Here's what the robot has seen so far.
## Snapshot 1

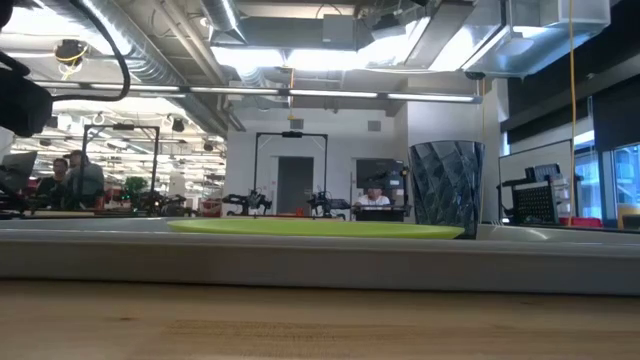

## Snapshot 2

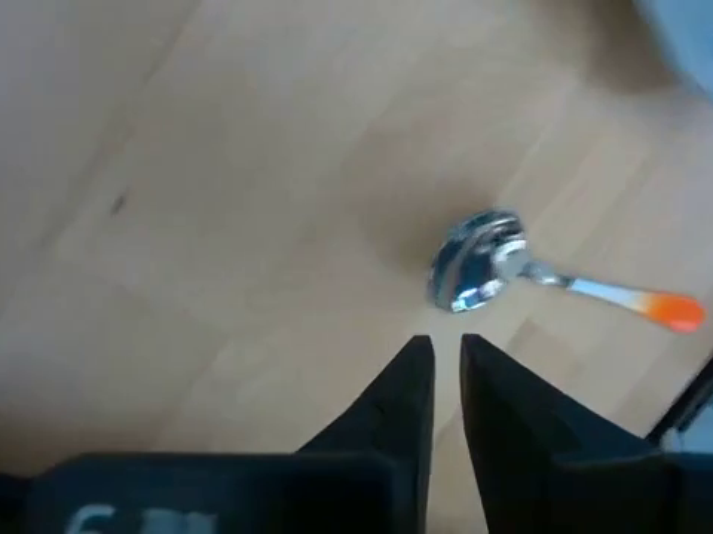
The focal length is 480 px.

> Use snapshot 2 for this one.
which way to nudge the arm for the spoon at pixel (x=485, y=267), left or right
right
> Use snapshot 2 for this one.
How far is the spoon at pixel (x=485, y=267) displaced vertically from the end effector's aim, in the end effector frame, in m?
0.004 m up
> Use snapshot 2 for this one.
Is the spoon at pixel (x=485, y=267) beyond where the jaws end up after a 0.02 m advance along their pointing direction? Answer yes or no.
yes
